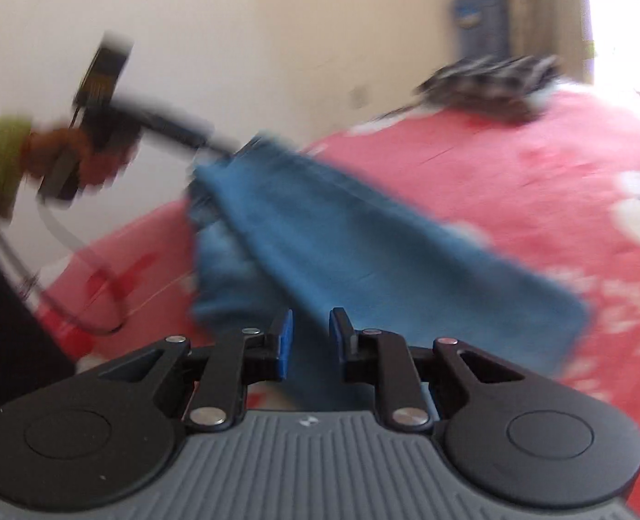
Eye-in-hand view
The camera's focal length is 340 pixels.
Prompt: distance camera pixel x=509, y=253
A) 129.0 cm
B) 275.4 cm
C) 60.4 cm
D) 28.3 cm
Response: D

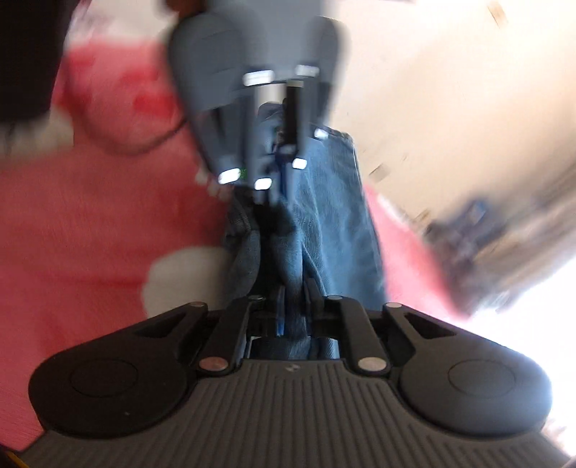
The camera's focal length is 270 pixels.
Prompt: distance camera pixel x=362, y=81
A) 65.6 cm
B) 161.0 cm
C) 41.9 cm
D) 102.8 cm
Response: D

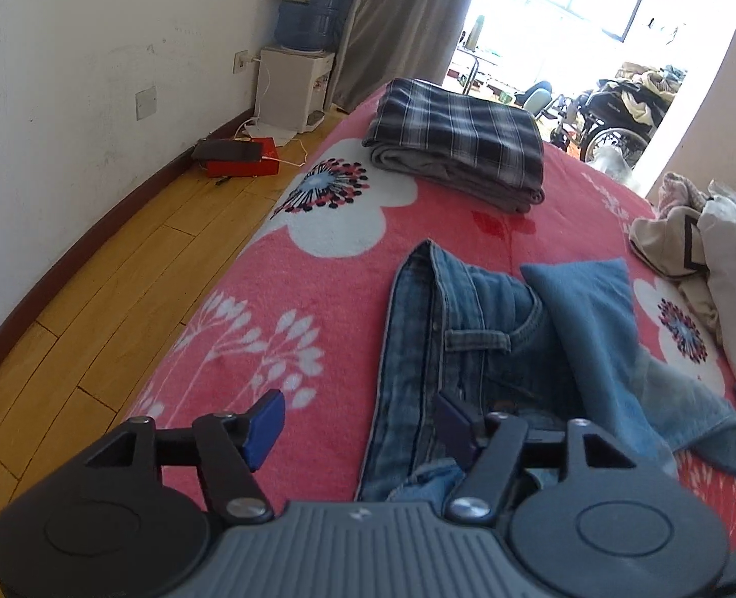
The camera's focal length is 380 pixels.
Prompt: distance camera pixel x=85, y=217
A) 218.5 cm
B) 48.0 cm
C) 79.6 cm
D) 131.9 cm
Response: C

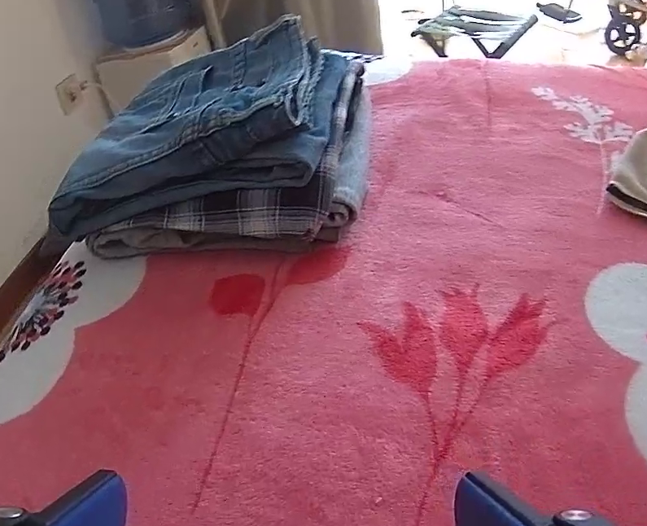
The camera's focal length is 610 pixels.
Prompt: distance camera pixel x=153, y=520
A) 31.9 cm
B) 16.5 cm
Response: A

